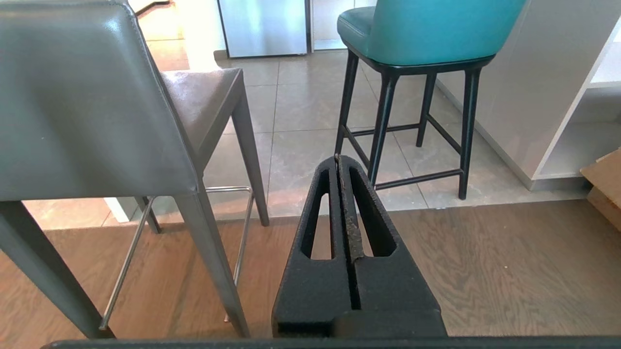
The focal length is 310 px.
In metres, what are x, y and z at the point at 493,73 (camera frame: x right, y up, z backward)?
(0.768, 0.434, -1.306)

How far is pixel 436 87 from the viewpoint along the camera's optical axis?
1.957 metres

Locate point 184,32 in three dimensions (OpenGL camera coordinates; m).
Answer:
(-1.276, 1.442, -3.101)

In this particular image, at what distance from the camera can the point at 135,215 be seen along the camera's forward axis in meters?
1.186

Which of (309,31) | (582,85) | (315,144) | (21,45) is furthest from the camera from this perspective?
(309,31)

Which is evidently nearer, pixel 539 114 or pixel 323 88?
pixel 539 114

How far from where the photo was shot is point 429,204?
1.189 meters

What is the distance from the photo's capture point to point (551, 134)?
3.330ft

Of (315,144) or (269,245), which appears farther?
(315,144)

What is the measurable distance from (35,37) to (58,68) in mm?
34

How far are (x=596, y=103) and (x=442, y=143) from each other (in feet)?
2.061

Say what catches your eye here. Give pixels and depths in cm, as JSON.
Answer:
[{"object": "teal bar stool", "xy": [426, 29], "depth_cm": 73.6}, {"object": "grey bar stool", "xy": [87, 107], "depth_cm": 37.7}]

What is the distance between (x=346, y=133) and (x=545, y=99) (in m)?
0.689

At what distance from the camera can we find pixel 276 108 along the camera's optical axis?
1.833 metres

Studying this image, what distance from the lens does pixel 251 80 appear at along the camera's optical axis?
2.163 metres

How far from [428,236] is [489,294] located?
249mm

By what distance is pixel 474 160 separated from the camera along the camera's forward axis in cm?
138.6

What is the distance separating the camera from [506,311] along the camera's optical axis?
858 mm
